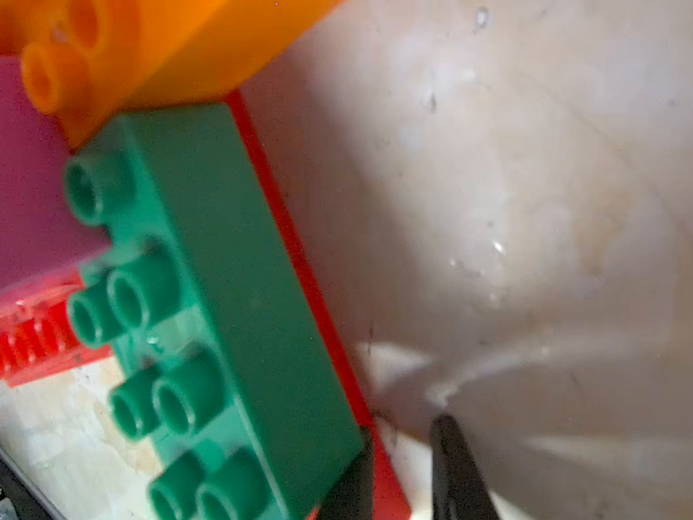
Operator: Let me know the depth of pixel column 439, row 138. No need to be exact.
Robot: 0.08 meters.
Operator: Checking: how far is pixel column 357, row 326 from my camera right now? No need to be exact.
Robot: 0.11 meters.
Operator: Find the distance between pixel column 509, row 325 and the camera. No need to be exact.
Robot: 0.08 meters.
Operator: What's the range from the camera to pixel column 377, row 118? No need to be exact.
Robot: 0.08 meters.
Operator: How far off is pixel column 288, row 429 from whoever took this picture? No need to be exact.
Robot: 0.08 meters.
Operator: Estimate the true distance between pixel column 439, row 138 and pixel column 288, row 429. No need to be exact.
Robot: 0.05 meters.
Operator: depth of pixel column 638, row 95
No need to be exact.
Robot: 0.05 meters.
